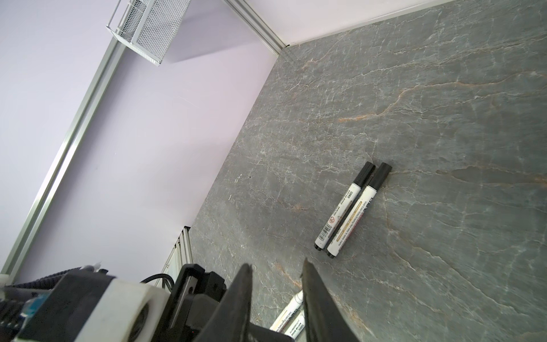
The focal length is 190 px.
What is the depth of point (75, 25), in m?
0.46
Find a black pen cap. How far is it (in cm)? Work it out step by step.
Position in the image: (369, 166)
Opposite edges: (357, 185), (371, 163)
Size in pixels = √((371 - 357)² + (185 - 163)²) = 26 px
Physical size ≈ 3.4 cm
Distance from the camera = focal length · physical size / size in pixels = 190 · 3.4 / 26 = 24.8 cm
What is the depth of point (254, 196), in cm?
46.2
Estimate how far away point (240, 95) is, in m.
0.68
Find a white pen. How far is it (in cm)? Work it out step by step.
Position in the image: (346, 201)
Opposite edges: (316, 249), (371, 163)
Size in pixels = √((371 - 316)² + (249 - 163)²) = 102 px
Physical size ≈ 13.6 cm
Distance from the camera = focal length · physical size / size in pixels = 190 · 13.6 / 102 = 25.3 cm
